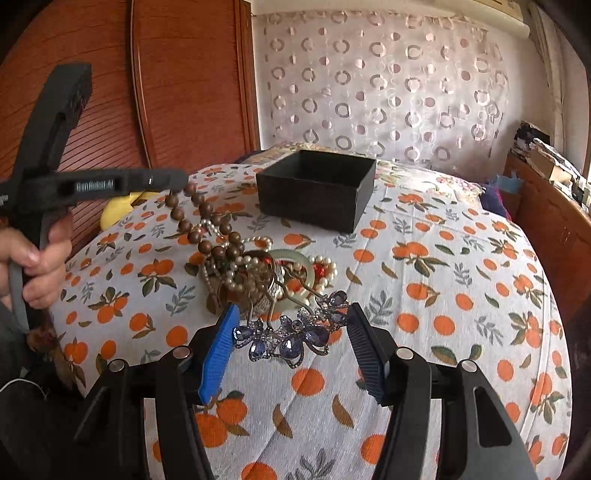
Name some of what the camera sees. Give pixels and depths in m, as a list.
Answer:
- purple jewelled butterfly hairpin [290, 337]: 0.104 m

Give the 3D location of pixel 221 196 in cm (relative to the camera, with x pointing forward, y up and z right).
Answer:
(36.3, 7.2, -12.1)

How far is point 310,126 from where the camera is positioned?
6.786ft

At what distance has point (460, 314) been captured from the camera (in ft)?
0.527

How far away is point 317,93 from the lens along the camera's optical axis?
1.848 m

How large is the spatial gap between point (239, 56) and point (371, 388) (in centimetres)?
153.9

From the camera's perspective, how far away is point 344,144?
80.46 inches

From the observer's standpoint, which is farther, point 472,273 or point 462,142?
point 462,142

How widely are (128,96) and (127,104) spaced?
3.5 centimetres

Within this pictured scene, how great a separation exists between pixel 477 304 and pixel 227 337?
0.218 m

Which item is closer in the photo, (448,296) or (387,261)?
(448,296)

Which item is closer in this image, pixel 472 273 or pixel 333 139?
pixel 472 273

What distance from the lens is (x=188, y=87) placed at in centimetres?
83.4

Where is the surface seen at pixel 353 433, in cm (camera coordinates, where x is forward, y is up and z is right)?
(9.9, -11.5, 3.5)

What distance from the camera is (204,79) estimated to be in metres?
0.904

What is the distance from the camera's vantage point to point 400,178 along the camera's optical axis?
3.536ft

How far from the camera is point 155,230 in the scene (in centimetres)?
29.4

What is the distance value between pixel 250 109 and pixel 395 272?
1445 mm
